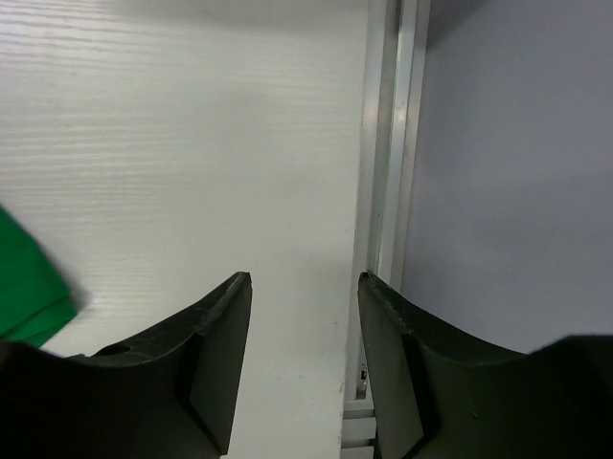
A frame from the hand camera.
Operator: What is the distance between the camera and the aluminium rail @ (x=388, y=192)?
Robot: Estimated at 257 mm.
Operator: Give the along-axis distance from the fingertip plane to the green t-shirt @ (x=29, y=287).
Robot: Estimated 31 mm.
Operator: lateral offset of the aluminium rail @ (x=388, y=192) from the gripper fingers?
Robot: It comes to 57 mm to the right.
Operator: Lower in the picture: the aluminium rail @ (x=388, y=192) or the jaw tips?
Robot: In the picture, the jaw tips appear lower than the aluminium rail @ (x=388, y=192).
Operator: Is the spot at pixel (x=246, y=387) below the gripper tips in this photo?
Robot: Yes.
